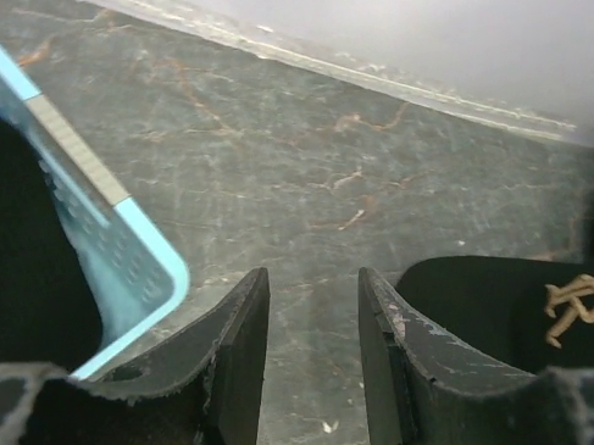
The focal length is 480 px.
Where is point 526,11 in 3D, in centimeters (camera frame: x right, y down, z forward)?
(20.9, -19.2, 41.9)

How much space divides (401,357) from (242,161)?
33.8 cm

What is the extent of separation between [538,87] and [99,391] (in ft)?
1.884

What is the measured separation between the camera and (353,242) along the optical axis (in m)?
0.411

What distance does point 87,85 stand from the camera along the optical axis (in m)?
0.381

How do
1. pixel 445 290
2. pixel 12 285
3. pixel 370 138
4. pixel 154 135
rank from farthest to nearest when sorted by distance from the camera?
pixel 370 138 → pixel 154 135 → pixel 445 290 → pixel 12 285

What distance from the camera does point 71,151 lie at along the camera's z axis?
268 mm

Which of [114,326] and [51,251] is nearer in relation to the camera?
[51,251]

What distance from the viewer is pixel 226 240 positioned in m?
0.369

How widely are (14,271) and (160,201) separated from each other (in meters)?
0.113

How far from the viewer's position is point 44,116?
10.68 inches

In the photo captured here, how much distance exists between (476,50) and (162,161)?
320 millimetres

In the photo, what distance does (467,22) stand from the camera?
43.1 cm

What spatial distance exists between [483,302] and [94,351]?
24.0 cm

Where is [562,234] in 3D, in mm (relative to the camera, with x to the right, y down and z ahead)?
(297, 14, 514)

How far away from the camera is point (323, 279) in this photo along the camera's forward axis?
1.265 ft

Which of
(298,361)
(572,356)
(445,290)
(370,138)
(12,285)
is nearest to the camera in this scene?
(572,356)

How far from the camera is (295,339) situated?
0.357 meters

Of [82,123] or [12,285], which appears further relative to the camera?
[82,123]

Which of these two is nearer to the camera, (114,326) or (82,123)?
(114,326)

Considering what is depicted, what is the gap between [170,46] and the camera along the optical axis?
42.6cm

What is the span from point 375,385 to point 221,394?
4.1 centimetres

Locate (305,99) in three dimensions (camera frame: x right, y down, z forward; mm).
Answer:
(9, -118, 457)
